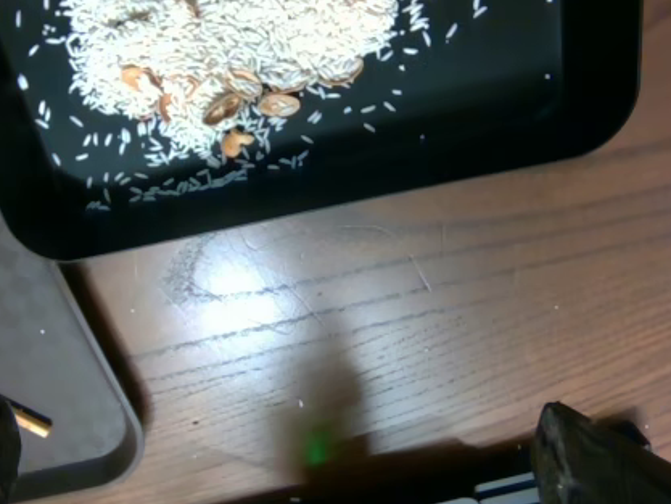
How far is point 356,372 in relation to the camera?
31.5cm

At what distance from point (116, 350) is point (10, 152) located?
128mm

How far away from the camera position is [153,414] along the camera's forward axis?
1.044 feet

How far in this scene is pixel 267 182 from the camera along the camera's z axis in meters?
0.257

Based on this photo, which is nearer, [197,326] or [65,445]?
[197,326]

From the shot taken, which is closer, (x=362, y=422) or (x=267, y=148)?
(x=267, y=148)

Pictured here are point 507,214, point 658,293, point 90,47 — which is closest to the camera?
point 90,47

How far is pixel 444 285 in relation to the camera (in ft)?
0.971

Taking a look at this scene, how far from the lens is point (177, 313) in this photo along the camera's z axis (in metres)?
0.290

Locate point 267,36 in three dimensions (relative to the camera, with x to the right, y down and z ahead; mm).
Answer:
(-30, -96, 230)

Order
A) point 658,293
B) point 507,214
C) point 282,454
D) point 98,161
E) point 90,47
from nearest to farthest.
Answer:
point 90,47 → point 98,161 → point 507,214 → point 658,293 → point 282,454

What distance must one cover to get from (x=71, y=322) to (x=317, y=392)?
0.152 meters

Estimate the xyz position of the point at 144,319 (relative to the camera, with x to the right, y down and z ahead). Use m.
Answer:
(-0.111, 0.039, 0.290)

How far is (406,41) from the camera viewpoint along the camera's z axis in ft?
0.785

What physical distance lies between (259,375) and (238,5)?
202 mm

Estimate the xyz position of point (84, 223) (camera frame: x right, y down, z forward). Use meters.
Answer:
(-0.128, -0.015, 0.254)

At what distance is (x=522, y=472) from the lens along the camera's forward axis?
33.6cm

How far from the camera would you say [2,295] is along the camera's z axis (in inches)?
10.78

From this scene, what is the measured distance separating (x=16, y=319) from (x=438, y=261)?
241 millimetres

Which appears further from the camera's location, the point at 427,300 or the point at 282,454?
the point at 282,454

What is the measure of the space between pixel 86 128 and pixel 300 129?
0.105m

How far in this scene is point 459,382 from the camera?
32.4 centimetres

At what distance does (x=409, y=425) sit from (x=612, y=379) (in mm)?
122
